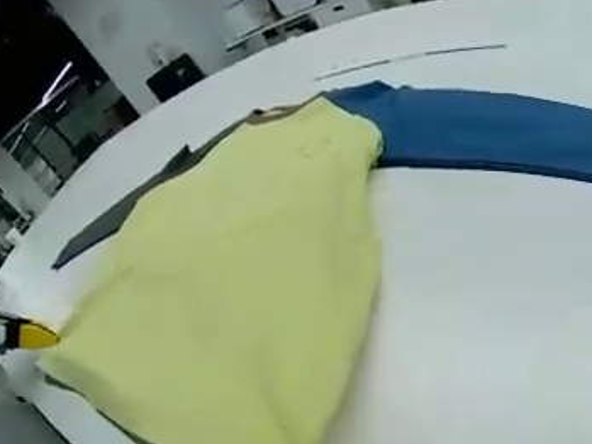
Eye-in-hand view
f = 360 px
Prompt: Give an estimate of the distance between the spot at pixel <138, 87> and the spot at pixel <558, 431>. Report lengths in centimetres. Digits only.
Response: 337.1

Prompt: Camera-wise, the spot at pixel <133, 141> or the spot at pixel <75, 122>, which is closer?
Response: spot at pixel <133, 141>

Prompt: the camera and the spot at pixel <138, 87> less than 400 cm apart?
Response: yes

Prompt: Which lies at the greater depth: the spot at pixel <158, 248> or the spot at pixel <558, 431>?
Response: spot at pixel <158, 248>

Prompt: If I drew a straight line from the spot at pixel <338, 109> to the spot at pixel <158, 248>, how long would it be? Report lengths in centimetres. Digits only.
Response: 22.9

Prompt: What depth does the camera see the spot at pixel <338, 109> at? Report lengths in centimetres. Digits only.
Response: 36.7

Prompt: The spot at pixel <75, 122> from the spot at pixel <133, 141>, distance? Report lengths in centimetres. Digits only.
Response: 474.9

